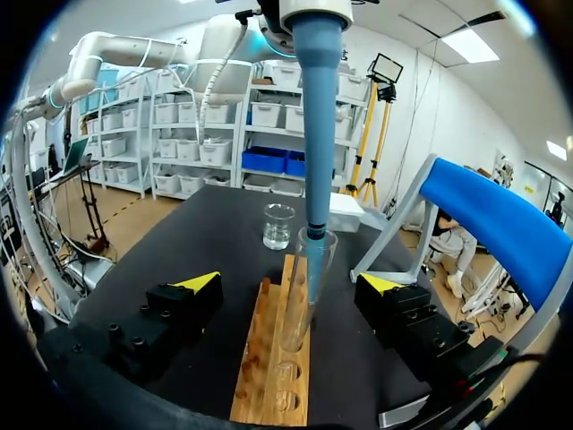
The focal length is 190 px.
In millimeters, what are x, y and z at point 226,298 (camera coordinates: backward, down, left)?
(-266, 143, 103)

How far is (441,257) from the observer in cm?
167.5

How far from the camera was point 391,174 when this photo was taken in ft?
7.387

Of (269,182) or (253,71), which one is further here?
(269,182)

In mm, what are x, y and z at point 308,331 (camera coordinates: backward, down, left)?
(-156, 120, -18)

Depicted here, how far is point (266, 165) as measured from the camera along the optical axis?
5.750ft

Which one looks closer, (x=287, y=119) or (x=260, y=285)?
(x=260, y=285)

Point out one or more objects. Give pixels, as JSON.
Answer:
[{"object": "upright clear test tube", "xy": [309, 287]}, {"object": "beaker", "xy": [278, 227]}]

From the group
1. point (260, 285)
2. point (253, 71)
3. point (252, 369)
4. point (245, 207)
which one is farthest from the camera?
point (253, 71)

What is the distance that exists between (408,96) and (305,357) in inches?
109.87

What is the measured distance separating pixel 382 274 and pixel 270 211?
27.8cm

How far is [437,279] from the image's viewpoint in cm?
141.0

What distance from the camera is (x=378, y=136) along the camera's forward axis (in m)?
2.051

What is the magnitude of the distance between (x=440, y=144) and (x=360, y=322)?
2.969 metres

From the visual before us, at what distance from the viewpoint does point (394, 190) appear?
232.7 centimetres

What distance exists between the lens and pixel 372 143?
2094 mm

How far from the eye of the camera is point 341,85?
1428mm

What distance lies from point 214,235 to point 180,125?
184.6 centimetres
